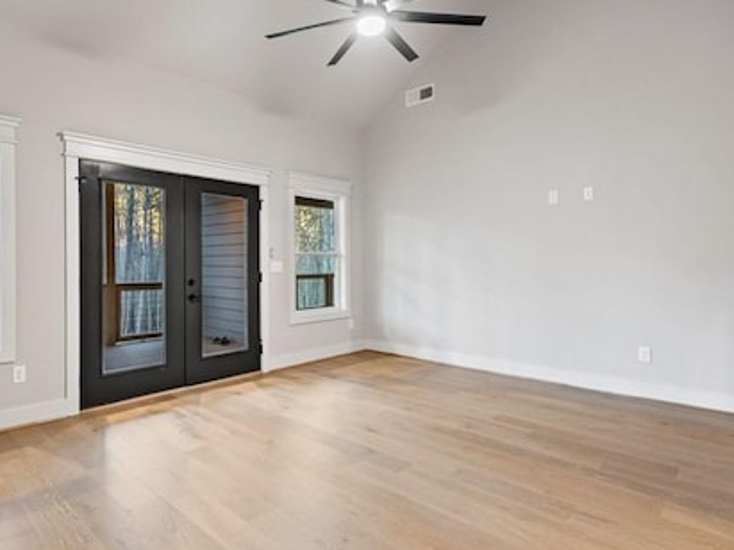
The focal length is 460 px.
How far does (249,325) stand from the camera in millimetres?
5225

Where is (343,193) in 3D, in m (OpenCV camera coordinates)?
(-0.37, -1.14, 6.42)

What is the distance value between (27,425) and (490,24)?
245 inches

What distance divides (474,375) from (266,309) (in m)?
2.47

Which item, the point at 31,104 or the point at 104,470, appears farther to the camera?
the point at 31,104

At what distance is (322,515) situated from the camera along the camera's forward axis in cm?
238

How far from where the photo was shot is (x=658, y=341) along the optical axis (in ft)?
15.6

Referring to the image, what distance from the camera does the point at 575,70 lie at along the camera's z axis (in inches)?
199

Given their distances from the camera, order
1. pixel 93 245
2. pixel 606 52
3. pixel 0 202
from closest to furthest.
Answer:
pixel 0 202 → pixel 93 245 → pixel 606 52

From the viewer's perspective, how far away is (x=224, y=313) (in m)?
5.10

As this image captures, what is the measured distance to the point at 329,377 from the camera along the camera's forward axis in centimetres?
517

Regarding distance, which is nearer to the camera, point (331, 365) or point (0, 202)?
point (0, 202)

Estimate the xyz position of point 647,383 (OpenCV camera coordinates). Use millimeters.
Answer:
(2593, 1010, 4813)

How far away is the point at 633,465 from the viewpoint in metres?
3.22

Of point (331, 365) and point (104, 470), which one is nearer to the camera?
point (104, 470)

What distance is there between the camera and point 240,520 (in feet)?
7.45

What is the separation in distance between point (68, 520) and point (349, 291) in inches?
184

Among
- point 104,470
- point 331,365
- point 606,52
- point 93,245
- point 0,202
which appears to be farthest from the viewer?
point 331,365

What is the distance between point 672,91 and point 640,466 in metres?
3.37

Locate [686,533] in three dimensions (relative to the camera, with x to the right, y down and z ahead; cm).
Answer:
(148, 121, 245)

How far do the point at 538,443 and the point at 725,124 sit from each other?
3.23 metres

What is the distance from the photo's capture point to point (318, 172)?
6.04m

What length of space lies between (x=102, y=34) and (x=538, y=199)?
4606 mm
